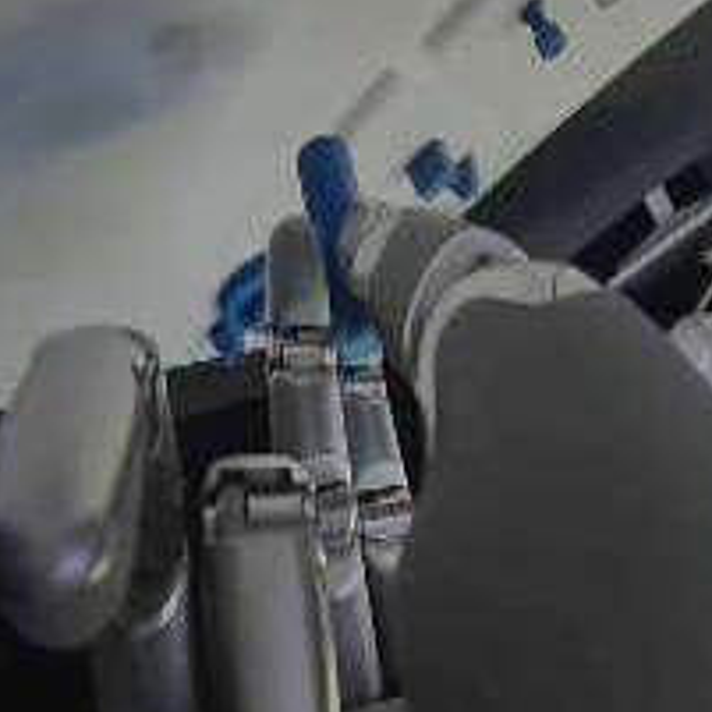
Along the camera's viewing axis, pixel column 239, row 118 is 17.3 centimetres out.
As for pixel column 185, row 278 and pixel column 703, row 189, the farther away is pixel column 703, row 189.
In this image, the depth of pixel column 256, row 295 is roughly 27.1 centimetres.
From the camera's viewpoint, the farther of pixel column 200, row 122 and pixel column 104, row 5 is pixel column 200, row 122.
Pixel column 93, row 93 is at a depth of 13.0 centimetres.
A straight line from pixel column 703, row 189 to pixel column 256, row 295 would be 162.0 centimetres long.
